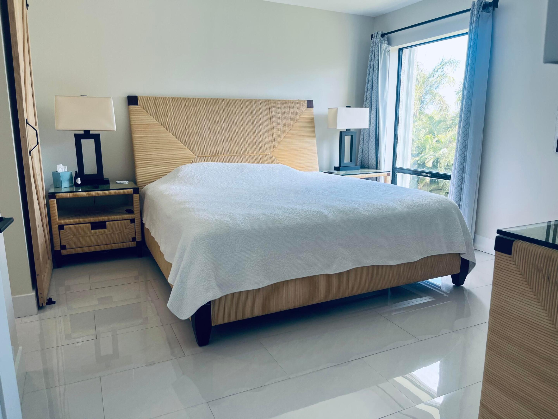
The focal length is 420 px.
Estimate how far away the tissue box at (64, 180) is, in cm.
368.0
